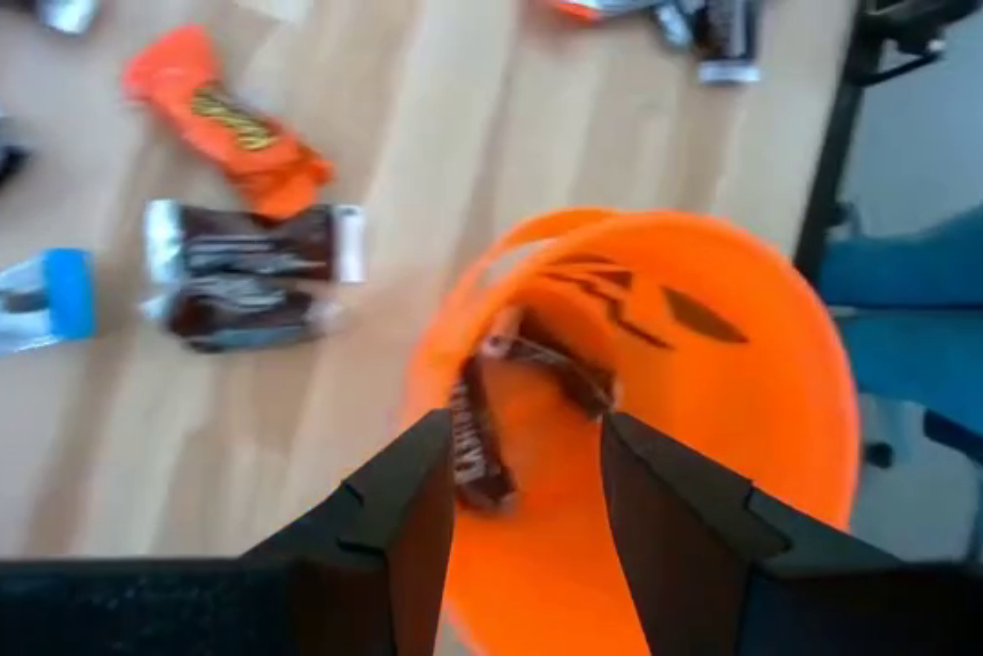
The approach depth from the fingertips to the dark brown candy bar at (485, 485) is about 0.128 m.
